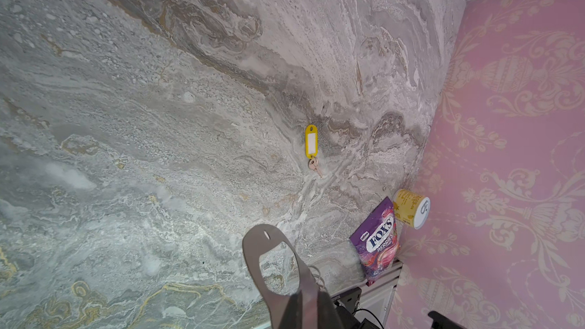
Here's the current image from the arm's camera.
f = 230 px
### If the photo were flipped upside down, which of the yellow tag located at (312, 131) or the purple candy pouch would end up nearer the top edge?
The purple candy pouch.

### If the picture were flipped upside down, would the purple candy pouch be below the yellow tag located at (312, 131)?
No.

